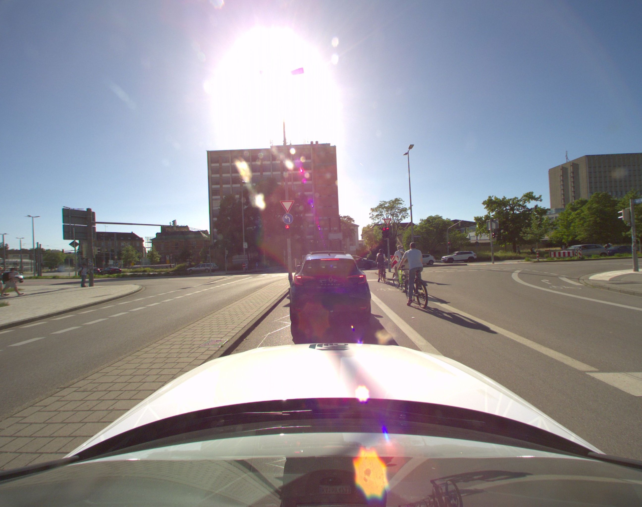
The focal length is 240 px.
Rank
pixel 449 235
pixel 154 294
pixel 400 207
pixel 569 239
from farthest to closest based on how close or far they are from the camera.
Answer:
1. pixel 400 207
2. pixel 569 239
3. pixel 449 235
4. pixel 154 294

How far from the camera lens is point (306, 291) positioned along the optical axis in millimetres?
4976

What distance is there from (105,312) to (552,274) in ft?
64.8

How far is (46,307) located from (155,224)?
17571 millimetres

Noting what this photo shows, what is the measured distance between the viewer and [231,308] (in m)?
6.39

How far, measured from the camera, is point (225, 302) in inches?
319

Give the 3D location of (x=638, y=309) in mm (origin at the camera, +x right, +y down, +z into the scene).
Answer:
(7774, 1398, 5970)

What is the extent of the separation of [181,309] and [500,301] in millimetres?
9555

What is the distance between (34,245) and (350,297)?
88.1m

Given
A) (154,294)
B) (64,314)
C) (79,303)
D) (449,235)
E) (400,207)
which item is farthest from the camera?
(400,207)

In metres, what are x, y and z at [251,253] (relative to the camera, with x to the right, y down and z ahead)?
(-17.46, 0.35, 56.52)

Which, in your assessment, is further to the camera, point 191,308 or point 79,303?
point 79,303

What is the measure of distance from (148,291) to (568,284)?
20147mm

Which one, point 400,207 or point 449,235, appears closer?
point 449,235

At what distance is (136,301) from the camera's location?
31.2ft

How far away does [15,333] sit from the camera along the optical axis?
576 cm

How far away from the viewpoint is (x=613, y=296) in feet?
24.3

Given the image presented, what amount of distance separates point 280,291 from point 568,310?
27.2ft

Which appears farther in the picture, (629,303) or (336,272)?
(629,303)

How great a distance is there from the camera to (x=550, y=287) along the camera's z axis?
935 cm

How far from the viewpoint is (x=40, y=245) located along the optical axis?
53783 mm

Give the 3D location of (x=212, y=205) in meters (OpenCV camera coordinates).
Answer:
(-37.43, -15.09, 79.50)

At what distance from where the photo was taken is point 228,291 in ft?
34.8
